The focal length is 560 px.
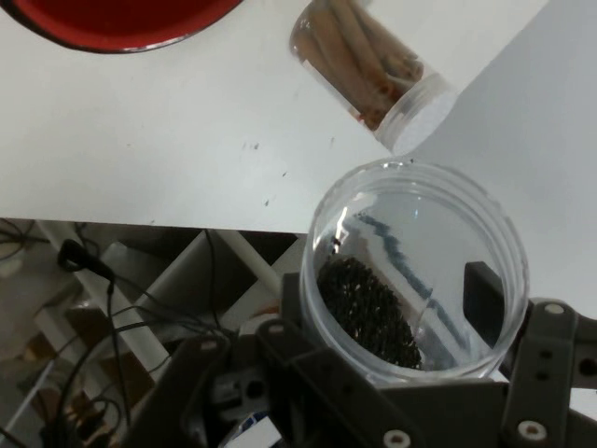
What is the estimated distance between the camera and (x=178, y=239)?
1.767m

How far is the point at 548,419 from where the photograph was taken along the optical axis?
9.9cm

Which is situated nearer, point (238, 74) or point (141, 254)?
point (238, 74)

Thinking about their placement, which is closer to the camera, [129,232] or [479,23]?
[479,23]

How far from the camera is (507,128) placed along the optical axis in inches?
41.76

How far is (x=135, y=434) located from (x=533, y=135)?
105.5 centimetres

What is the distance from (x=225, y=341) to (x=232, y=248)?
1217 mm

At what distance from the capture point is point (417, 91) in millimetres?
385

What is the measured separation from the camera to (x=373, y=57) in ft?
1.317

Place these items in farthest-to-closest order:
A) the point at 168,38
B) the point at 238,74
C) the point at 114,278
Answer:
1. the point at 114,278
2. the point at 238,74
3. the point at 168,38

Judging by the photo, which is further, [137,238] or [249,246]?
[137,238]

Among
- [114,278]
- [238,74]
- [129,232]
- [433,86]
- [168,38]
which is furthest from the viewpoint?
[129,232]

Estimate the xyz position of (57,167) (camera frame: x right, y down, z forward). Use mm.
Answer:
(-153, -35, 359)

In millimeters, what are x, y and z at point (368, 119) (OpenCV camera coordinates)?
(50, -75, 407)

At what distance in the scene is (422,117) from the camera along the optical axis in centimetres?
39.1

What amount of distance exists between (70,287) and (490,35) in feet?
4.116

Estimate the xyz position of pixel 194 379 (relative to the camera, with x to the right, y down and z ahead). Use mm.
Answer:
(-22, 33, 121)

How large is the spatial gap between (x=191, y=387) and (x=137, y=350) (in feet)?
2.547

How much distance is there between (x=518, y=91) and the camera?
1037 mm

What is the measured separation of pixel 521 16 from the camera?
770mm

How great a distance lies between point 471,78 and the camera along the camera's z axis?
2.717 feet

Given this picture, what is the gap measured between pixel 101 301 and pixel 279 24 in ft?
1.669

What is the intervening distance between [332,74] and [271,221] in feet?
1.030
